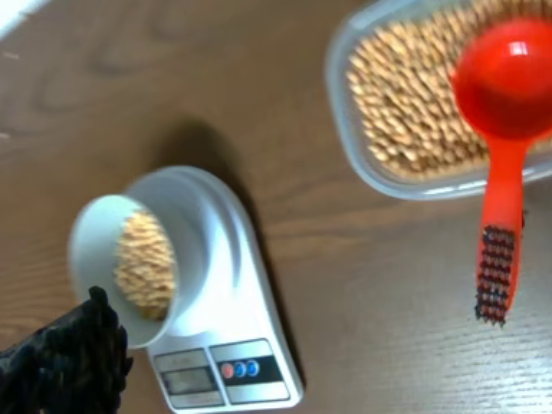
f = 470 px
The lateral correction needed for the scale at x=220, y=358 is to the left.
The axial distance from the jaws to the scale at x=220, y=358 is 22.0 centimetres.
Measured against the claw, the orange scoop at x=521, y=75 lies right.
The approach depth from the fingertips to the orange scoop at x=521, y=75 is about 17.5 centimetres.
